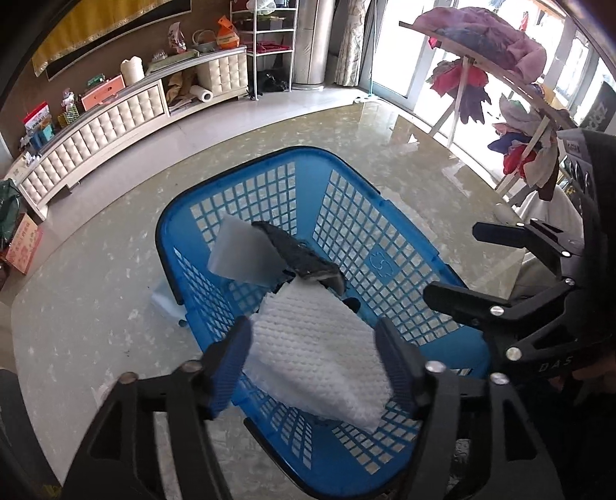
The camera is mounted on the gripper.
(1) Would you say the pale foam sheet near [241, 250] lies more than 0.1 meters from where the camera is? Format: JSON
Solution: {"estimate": true}
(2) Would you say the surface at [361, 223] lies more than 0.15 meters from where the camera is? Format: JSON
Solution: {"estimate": true}
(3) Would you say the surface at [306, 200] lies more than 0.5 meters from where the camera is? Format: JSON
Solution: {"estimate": false}
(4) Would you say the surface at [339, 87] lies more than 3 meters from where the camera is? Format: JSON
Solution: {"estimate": false}
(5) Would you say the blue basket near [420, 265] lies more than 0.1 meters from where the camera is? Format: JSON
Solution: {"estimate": true}
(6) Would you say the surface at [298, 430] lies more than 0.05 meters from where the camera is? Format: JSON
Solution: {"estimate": true}
